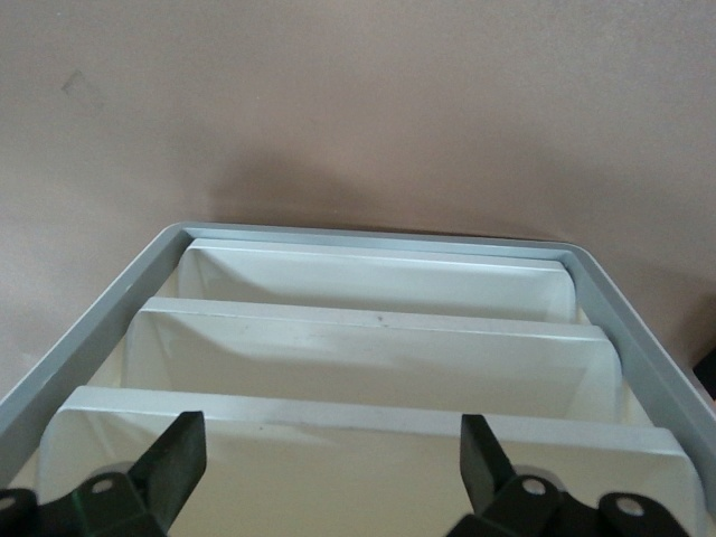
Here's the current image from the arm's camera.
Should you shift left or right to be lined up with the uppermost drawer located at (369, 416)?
The answer is right.
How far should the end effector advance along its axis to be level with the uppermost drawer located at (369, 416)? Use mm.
About 8 mm.
